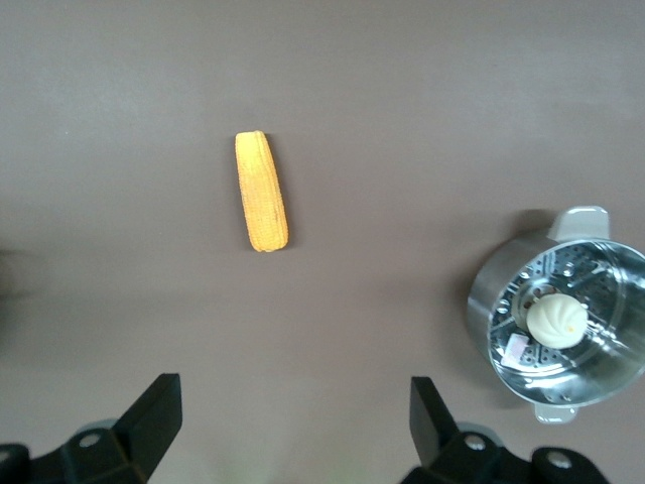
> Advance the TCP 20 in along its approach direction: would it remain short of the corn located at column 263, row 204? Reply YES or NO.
NO
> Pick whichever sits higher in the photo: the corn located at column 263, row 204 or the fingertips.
the corn located at column 263, row 204
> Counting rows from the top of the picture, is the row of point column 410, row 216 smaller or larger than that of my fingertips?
smaller
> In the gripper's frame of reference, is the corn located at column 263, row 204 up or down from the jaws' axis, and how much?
up 71 mm
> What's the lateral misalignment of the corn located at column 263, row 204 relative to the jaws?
left 63 mm
